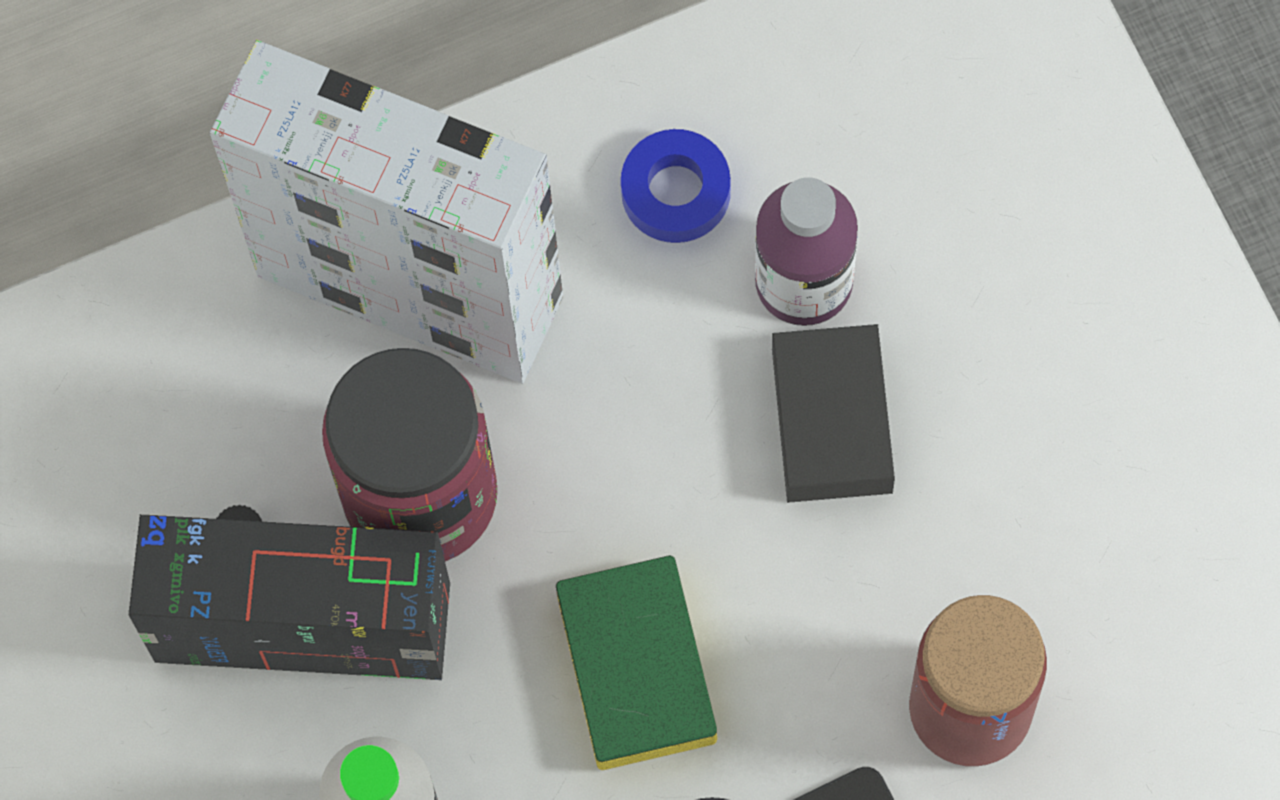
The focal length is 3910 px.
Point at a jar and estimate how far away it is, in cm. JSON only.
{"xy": [411, 448], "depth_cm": 209.1}
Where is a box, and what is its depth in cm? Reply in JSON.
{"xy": [290, 596], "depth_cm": 210.3}
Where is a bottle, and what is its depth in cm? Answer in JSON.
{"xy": [805, 252], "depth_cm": 216.5}
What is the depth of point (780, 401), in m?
2.21
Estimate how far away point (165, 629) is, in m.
2.13
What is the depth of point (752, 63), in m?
2.31
